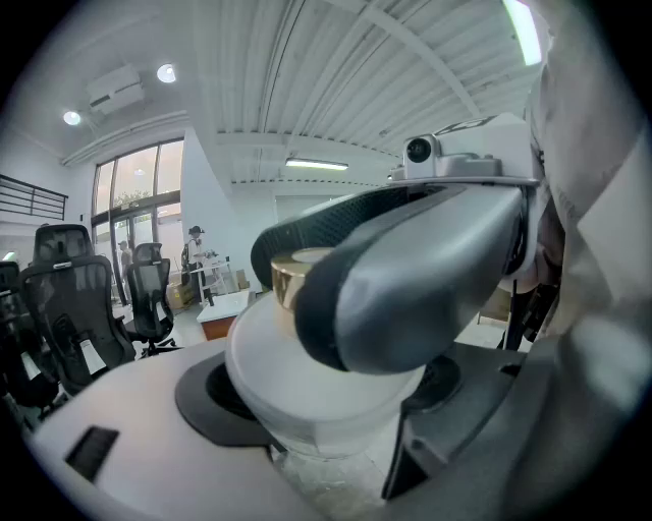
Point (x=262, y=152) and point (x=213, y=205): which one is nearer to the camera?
point (x=262, y=152)

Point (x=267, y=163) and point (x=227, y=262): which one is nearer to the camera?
point (x=267, y=163)

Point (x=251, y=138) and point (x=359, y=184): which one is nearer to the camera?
point (x=251, y=138)

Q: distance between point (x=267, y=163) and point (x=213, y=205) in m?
1.68

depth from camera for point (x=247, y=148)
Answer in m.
1.96

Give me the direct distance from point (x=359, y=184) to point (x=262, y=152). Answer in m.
3.16

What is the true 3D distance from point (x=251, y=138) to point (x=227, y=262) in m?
2.54

